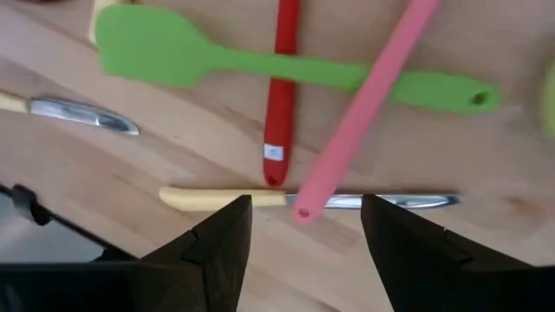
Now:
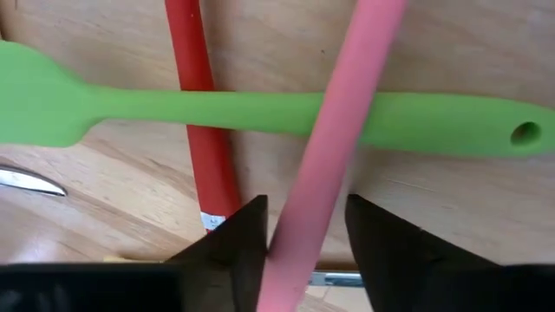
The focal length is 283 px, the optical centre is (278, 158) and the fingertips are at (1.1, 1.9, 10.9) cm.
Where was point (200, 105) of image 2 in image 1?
[291, 63]
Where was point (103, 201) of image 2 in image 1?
[171, 139]
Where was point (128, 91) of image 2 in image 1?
[240, 51]
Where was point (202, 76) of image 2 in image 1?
[291, 45]
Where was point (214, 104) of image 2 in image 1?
[300, 64]
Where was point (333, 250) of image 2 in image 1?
[352, 178]
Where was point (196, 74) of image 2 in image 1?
[288, 43]
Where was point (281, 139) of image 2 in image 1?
[331, 97]
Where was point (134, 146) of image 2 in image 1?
[216, 96]
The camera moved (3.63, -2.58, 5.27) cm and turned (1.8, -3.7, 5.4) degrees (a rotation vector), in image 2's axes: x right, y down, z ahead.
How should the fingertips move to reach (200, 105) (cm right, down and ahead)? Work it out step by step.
Same point in image 1: (291, 63)
Lens distortion: small
Corrected for the turn = (291, 63) rotated by (-1.8, 3.7, -5.4) degrees = (301, 71)
Parallax in x = 301 − 200 = 101 px
Pixels from centre = 301 − 278 = 23 px
Depth = (focal length × move right − pixels from centre × move ahead) ÷ parallax = (283 × 3.63 − 23 × 5.27) ÷ 101 = (1027.29 − 121.21) ÷ 101 = 906.08 ÷ 101 = 9.0 cm
Right of the camera = (x − centre x) × depth ÷ focal length = (200 − 278) × 9.0 ÷ 283 = -2.5 cm
Down from the camera = (y − centre y) × depth ÷ focal length = (105 − 158) × 9.0 ÷ 283 = -1.7 cm
Offset = (right, down, depth) − fingertips = (-2.5, -1.7, 9.0) − (1.1, 1.9, 10.9) = (-3.6, -3.6, -1.9) cm
Would the fingertips close on that exact spot? no
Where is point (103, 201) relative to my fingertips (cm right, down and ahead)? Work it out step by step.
Same point in image 1: (171, 139)
Lens distortion: small
Corrected for the turn = (171, 139) rotated by (-1.8, 3.7, -5.4) degrees = (191, 157)
Parallax in x = 191 − 103 = 88 px
Pixels from centre = 191 − 278 = -87 px
Depth = (focal length × move right − pixels from centre × move ahead) ÷ parallax = (283 × 3.63 − (-87) × 5.27) ÷ 88 = (1027.29 − (-458.49)) ÷ 88 = 1485.78 ÷ 88 = 16.9 cm
Right of the camera ≈ -10.6 cm
Down from the camera ≈ 2.6 cm
Offset = (right, down, depth) − fingertips = (-10.6, 2.6, 16.9) − (1.1, 1.9, 10.9) = (-11.7, 0.7, 6.0) cm
Would the fingertips close on that exact spot? no
